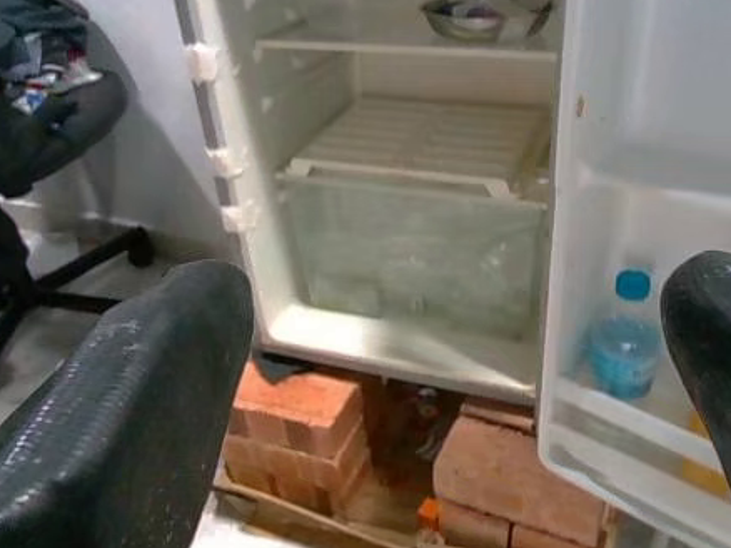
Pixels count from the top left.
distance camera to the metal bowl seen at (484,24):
28.2 inches.
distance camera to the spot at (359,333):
37.2 inches.
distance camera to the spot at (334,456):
35.8 inches.
